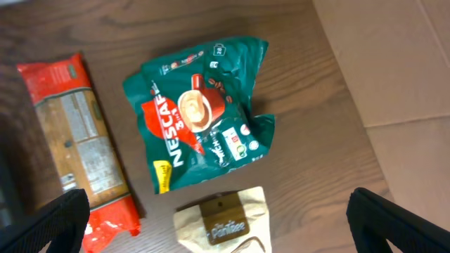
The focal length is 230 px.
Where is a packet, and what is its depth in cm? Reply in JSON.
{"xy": [57, 80], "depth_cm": 35.2}
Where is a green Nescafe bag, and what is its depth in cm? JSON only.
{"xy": [190, 91], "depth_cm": 30.1}
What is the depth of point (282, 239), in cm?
39.3
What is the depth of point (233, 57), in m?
0.322
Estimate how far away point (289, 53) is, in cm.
43.0
